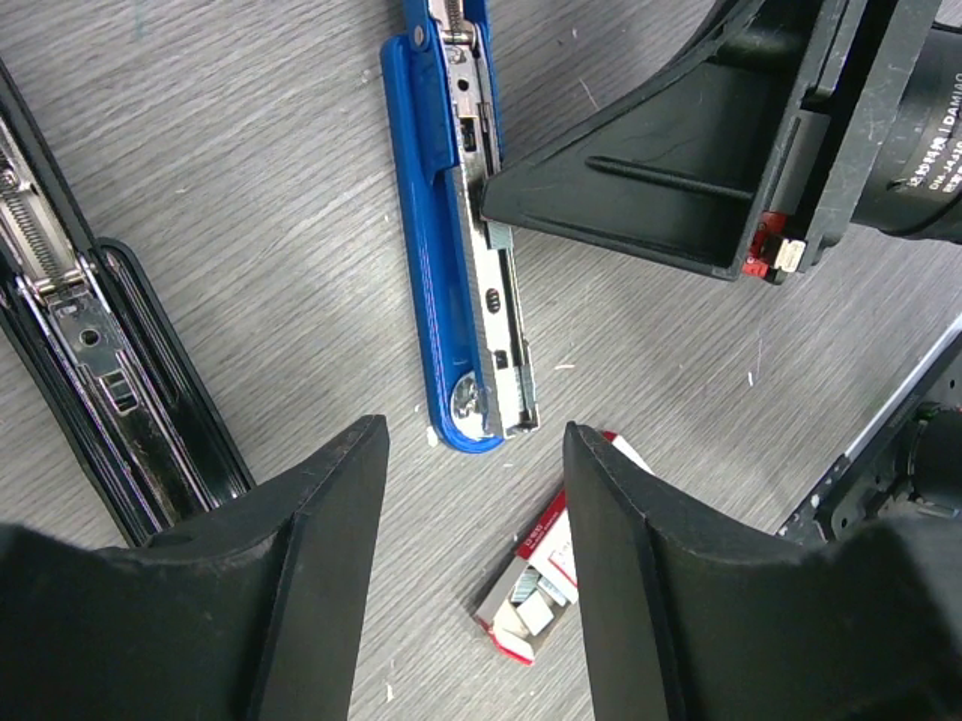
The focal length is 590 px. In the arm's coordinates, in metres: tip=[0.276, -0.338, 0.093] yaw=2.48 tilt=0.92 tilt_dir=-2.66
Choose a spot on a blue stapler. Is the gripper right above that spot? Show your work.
Blue stapler: at (439, 81)
Where the gripper would land: (374, 395)
Offset right in the picture ≈ 0.011 m
Offset up in the picture ≈ 0.103 m
Picture right, in the arm's axes = (cos(yaw), sin(yaw)) = (cos(2.48), sin(2.48)) = (-0.789, 0.614)
Picture up, in the arm's axes = (-sin(yaw), cos(yaw)) = (-0.614, -0.789)
Move = offset right · picture right + offset up · picture up = 0.011 · (-0.789, 0.614) + 0.103 · (-0.614, -0.789) = (-0.072, -0.075) m
Goal = tip + move = (0.276, -0.338) + (-0.072, -0.075) = (0.204, -0.413) m
Length of the move = √((-0.072)² + (-0.075)²) = 0.104 m
Lined up (within 0.02 m)? 0.104 ≥ 0.02, so no
